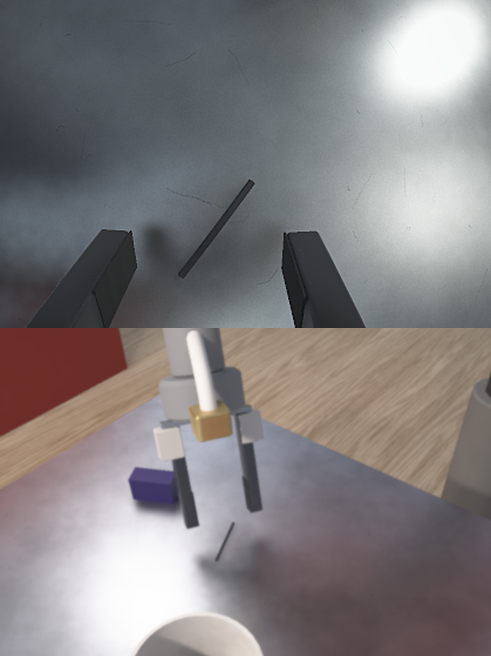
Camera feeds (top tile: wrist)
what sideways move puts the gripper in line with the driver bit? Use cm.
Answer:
0.2 cm to the right.
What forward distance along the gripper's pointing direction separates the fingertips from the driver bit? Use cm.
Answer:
2.8 cm.
